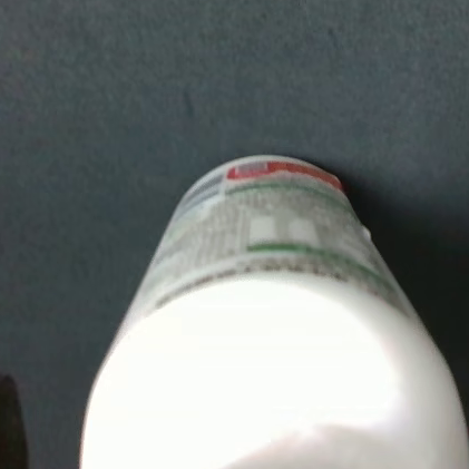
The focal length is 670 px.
How far left or right should I steer the arm to line up with the bottle?
4 millimeters left
How far from the camera would you say the bottle is?
Approximately 79 millimeters
